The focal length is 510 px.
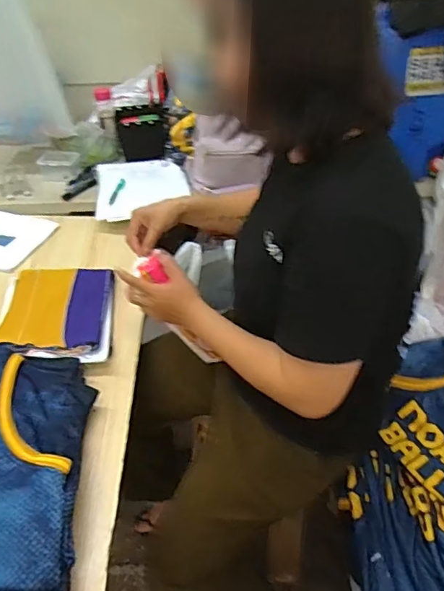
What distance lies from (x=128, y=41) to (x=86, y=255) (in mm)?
802

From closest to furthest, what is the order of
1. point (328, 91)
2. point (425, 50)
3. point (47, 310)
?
point (328, 91) → point (47, 310) → point (425, 50)

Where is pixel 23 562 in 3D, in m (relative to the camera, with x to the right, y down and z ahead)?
(-0.224, 0.302, 0.565)

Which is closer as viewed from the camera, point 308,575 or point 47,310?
point 47,310

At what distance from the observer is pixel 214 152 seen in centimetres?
128.9

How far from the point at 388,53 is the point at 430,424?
77.9cm

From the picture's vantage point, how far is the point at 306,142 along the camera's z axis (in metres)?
0.63

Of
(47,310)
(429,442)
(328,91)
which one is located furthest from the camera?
(47,310)

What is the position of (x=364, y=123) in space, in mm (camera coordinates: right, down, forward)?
(173, -210, 625)

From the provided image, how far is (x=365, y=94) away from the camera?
2.027 ft

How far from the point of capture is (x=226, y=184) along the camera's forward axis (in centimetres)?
133.6

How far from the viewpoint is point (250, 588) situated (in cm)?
114.3

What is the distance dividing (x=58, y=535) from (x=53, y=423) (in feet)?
0.67

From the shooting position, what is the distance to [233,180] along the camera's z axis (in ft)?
4.36

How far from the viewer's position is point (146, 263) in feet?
2.87

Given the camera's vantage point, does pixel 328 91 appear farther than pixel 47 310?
No

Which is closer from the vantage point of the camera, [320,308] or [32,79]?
[320,308]

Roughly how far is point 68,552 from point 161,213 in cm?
55.0

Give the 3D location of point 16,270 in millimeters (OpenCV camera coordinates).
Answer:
(-465, -57, 1146)

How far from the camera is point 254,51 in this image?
1.940 feet

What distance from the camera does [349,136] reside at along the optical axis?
62.8cm

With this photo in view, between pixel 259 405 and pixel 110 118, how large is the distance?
106.5cm

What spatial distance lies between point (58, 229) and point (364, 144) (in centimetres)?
87.4
